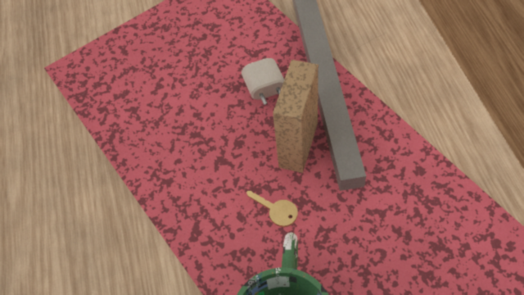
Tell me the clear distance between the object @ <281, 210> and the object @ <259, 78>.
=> 10cm
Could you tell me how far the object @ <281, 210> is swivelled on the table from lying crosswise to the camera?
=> 25 degrees
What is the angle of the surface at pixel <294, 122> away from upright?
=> 0 degrees
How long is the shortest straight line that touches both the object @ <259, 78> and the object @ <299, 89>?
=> 2cm
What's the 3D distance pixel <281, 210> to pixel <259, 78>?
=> 15cm
